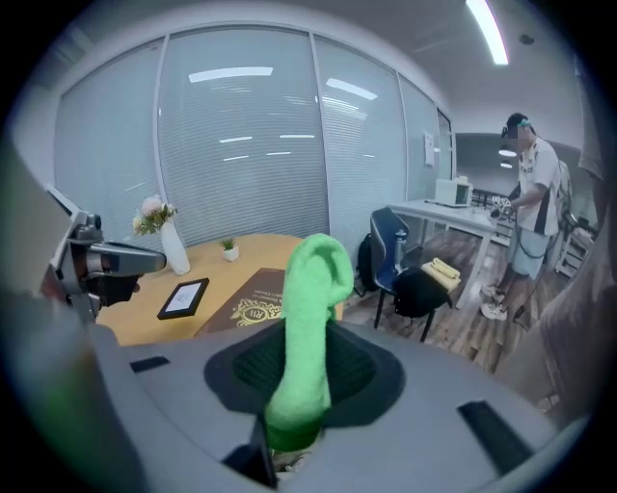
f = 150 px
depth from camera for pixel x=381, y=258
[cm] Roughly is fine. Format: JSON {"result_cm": 71}
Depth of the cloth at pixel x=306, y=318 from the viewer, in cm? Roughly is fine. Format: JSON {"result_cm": 9}
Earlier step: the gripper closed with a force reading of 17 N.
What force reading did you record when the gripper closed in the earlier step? 17 N
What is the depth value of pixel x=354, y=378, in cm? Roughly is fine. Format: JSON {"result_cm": 6}
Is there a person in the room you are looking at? Yes, a person is standing on the right side of the view.
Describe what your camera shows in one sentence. A green, soft-looking item is held up in front of a round wooden table with a vase of flowers, a small plant and a frame, while a person stands at a white table to the right in a room with glass partitions.
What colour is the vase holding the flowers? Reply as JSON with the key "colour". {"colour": "white"}
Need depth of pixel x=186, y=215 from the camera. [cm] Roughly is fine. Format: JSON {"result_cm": 72}
